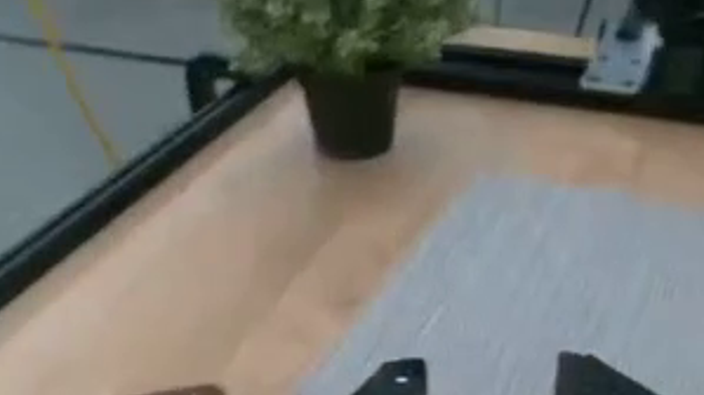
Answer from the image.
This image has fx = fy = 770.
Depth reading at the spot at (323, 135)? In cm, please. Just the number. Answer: 61.2
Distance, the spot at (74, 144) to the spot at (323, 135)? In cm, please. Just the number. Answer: 228.6
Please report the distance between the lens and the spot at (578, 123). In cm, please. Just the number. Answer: 65.0
